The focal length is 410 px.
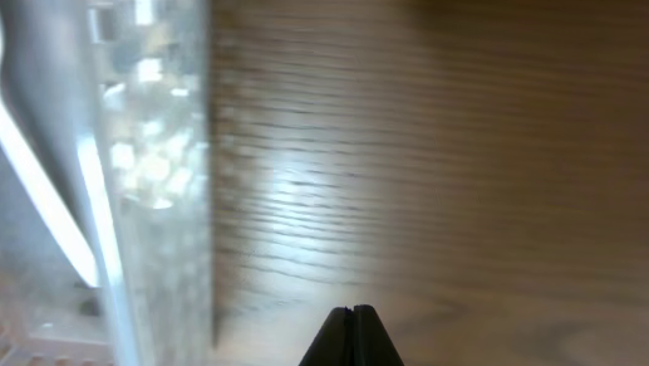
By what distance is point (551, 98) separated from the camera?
0.15 m

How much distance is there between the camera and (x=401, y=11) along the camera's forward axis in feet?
0.47

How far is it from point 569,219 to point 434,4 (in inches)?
4.57

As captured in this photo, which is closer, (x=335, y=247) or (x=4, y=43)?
(x=4, y=43)

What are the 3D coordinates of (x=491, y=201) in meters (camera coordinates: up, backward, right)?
(-0.009, -0.179, 0.075)

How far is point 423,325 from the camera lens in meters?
0.22

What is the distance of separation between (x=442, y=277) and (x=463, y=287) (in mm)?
14

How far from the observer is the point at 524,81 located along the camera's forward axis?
0.498 feet

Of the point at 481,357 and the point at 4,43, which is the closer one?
the point at 4,43

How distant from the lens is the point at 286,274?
0.21 m

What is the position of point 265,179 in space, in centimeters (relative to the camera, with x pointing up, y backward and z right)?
(0.2, -18.1, -2.5)

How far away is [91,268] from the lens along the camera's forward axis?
205mm

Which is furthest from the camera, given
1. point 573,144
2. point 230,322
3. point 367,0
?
point 230,322

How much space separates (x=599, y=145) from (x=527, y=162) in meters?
0.03

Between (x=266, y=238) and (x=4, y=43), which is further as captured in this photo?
(x=266, y=238)

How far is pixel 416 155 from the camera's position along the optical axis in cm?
17.0

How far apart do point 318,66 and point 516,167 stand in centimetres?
9.4

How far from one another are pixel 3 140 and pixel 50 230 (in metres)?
0.05

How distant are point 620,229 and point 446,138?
0.325 ft

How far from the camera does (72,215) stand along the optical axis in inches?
7.46

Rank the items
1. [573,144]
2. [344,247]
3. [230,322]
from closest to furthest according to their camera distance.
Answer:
[573,144] → [344,247] → [230,322]

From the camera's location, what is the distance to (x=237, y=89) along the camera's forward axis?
0.530 feet

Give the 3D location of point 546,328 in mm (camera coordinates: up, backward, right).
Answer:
(-81, -217, 124)
